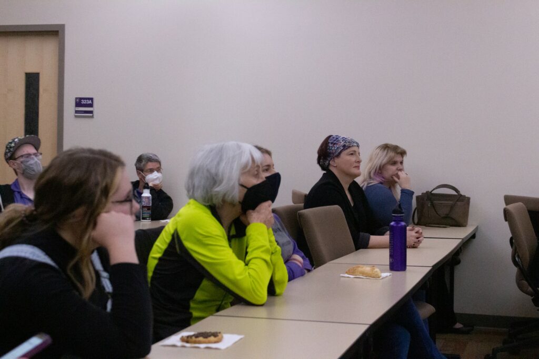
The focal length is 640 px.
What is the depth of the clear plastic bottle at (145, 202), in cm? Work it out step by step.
Opposite edges: (146, 182), (145, 221)
Real span: about 30.4 cm
Span in pixels = sqrt((146 - 145)^2 + (221 - 182)^2) = 39 px
Depth = focal length * real span / span in pixels = 640 * 30.4 / 39 = 498.9 cm
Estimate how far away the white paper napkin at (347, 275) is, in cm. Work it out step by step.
Opposite edges: (340, 276), (391, 274)
Real span: about 21.3 cm
Span in pixels = sqrt((391 - 340)^2 + (276 - 274)^2) = 51 px
Depth = focal length * real span / span in pixels = 640 * 21.3 / 51 = 267.3 cm
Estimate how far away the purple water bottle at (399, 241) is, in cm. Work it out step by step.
Opposite edges: (398, 203), (398, 271)
Real span: about 29.3 cm
Span in pixels = 271 - 203 = 68 px
Depth = focal length * real span / span in pixels = 640 * 29.3 / 68 = 275.8 cm
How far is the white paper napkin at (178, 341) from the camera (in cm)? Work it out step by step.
Opposite edges: (159, 344), (243, 336)
Real span: about 21.3 cm
Span in pixels = sqrt((243 - 159)^2 + (344 - 336)^2) = 84 px
Depth = focal length * real span / span in pixels = 640 * 21.3 / 84 = 162.3 cm
